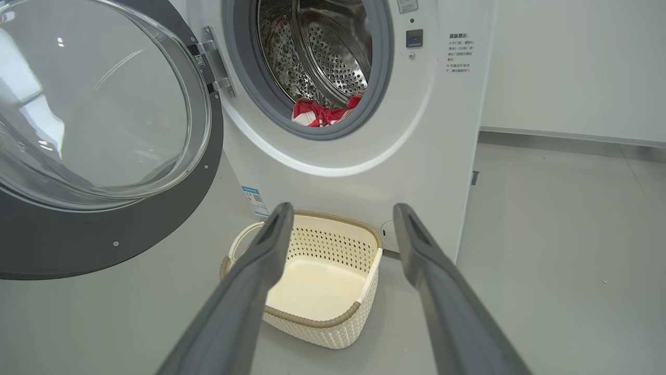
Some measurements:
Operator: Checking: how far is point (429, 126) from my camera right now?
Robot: about 0.383 m
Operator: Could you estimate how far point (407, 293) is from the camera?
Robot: about 0.540 m
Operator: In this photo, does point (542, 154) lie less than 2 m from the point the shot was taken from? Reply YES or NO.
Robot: YES
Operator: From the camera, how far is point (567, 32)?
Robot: about 0.636 m
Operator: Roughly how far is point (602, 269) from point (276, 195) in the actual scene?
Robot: about 0.746 m
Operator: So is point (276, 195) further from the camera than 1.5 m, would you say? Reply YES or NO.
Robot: NO
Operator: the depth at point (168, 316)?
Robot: about 0.583 m
